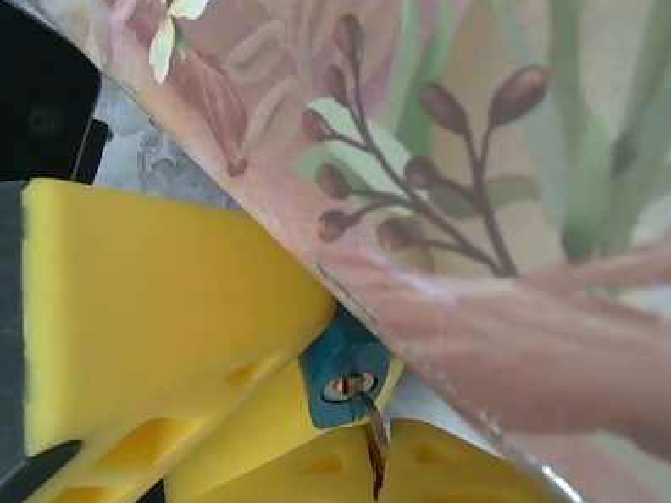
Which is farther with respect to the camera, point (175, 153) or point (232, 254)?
point (175, 153)

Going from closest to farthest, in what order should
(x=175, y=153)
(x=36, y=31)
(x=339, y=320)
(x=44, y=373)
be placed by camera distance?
(x=44, y=373)
(x=339, y=320)
(x=36, y=31)
(x=175, y=153)

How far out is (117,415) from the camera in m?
0.076

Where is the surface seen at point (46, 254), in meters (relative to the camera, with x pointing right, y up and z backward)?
(-0.034, 0.000, -0.080)

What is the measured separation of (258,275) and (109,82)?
32.1 centimetres

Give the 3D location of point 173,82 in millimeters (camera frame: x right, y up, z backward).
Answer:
(-21, 22, -86)

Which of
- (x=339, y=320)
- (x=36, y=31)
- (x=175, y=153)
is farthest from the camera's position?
(x=175, y=153)

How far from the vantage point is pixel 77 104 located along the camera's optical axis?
0.547 ft

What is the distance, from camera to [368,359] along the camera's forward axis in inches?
3.98

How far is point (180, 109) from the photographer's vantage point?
0.084 m

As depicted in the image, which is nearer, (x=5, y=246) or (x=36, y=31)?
(x=5, y=246)

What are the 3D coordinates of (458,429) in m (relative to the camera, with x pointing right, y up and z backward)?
(0.029, -0.041, -0.156)

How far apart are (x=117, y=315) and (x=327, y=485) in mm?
31

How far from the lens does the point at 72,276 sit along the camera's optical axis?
3.11 inches

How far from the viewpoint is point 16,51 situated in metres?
0.154

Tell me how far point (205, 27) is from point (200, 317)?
36 mm

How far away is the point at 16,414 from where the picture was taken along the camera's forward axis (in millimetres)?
75

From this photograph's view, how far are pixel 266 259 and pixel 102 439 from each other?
0.030 m

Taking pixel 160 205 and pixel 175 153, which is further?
pixel 175 153

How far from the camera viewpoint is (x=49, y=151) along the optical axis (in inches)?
6.38

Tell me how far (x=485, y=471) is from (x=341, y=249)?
0.112 ft

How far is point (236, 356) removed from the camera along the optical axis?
3.28 inches

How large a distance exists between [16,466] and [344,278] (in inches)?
1.64
